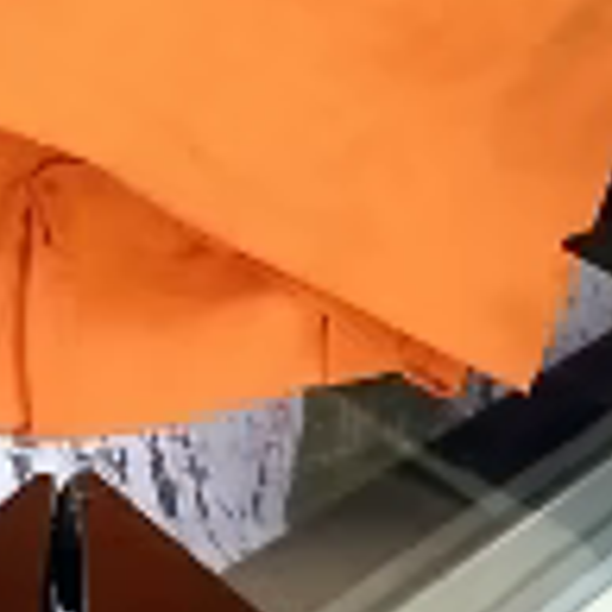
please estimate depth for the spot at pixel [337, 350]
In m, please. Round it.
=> 0.46 m
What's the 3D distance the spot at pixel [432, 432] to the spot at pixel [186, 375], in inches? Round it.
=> 6 in
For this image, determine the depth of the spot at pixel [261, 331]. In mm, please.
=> 442 mm
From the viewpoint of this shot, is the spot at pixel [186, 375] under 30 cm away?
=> no
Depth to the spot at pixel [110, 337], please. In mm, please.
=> 412 mm
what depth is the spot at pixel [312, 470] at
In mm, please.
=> 514 mm
